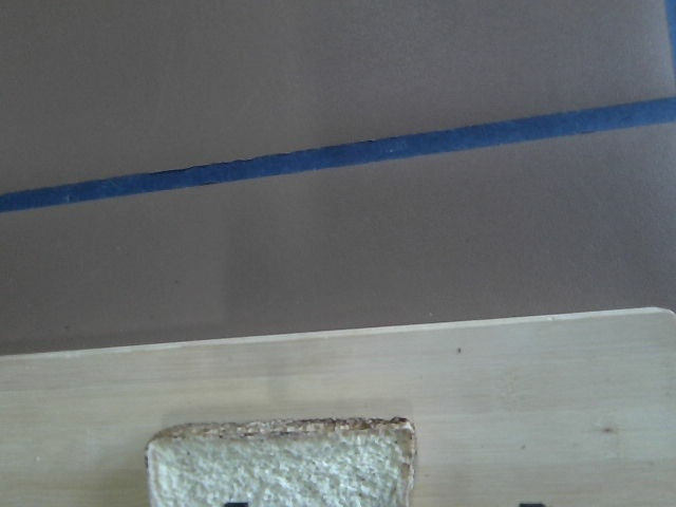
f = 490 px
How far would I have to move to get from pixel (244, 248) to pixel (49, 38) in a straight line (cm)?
The direct distance between pixel (244, 248) and pixel (49, 38) works out to 15.8 centimeters.
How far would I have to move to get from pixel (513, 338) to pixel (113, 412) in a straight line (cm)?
The direct distance between pixel (513, 338) and pixel (113, 412) works out to 17.9 centimeters.
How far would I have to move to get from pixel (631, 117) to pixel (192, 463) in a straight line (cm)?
The direct distance between pixel (631, 117) and pixel (192, 463) works out to 23.1 centimeters.
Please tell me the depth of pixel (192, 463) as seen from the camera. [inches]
Seen from the camera, pixel (192, 463) lies at a depth of 7.9 inches.
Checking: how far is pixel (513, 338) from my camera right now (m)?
From where the picture was taken, pixel (513, 338) is about 0.194 meters away.
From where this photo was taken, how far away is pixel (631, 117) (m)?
Pixel (631, 117) has a depth from the camera of 0.203 meters.
